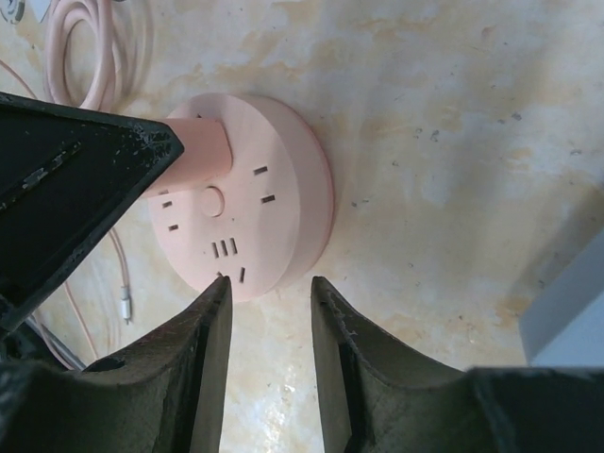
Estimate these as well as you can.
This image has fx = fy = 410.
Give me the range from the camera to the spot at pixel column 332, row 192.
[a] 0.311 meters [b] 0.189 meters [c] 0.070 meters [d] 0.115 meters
[b] 0.189 meters
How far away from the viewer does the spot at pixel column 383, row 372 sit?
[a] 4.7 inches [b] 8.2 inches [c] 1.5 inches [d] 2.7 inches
[d] 2.7 inches
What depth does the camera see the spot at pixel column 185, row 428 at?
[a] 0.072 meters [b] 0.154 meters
[a] 0.072 meters
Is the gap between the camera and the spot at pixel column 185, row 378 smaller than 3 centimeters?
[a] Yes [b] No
[b] No
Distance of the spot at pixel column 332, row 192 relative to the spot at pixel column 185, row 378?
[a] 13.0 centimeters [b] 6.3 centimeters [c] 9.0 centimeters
[a] 13.0 centimeters
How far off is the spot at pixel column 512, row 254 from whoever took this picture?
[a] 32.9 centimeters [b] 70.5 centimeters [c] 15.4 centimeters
[c] 15.4 centimeters
